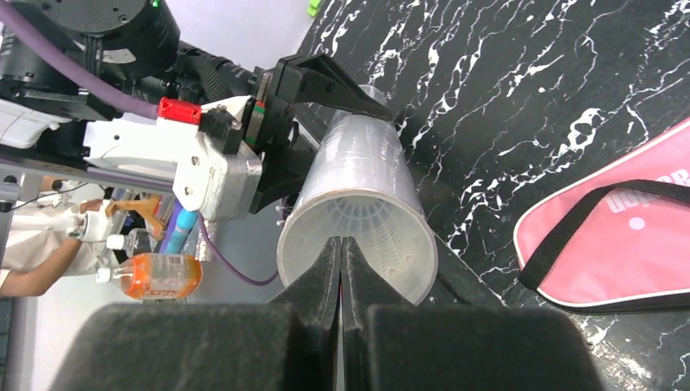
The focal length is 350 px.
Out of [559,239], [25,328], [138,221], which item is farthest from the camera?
[25,328]

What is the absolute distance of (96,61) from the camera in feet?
0.646

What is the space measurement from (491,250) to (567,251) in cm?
7.9

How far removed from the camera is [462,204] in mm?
413

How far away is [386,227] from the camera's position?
19.9 centimetres

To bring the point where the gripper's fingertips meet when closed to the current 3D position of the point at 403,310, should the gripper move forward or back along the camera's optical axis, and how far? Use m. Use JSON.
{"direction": "back", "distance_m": 0.115}

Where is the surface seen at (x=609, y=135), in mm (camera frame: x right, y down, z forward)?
(245, -59, 323)

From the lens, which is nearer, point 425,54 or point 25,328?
point 425,54

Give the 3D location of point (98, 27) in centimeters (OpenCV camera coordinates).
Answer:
(-12.6, -8.8, 17.8)

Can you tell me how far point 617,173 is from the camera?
11.79 inches

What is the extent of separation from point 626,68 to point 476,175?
167mm

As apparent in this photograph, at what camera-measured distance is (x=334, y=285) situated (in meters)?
0.093

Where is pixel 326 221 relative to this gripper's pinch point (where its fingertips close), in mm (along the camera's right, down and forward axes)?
(-9, -7, 46)

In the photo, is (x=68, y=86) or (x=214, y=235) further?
(x=214, y=235)

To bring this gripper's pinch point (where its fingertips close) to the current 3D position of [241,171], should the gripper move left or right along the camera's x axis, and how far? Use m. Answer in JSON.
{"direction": "left", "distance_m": 0.054}

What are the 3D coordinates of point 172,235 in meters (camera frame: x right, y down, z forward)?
(-0.454, 0.093, 0.916)

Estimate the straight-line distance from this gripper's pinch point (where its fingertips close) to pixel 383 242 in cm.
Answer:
5.4

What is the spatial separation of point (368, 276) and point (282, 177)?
0.197 metres

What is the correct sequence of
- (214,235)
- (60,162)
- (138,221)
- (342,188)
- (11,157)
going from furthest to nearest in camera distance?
(138,221) > (214,235) > (60,162) > (11,157) > (342,188)

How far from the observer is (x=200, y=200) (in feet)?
0.631

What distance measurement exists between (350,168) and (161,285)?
0.739 metres

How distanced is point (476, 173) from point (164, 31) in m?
0.334

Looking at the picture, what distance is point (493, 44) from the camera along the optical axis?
41.8 centimetres

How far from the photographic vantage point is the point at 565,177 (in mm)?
343

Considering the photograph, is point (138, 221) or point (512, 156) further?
point (138, 221)

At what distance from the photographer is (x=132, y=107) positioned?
164mm

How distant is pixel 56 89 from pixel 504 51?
431 millimetres
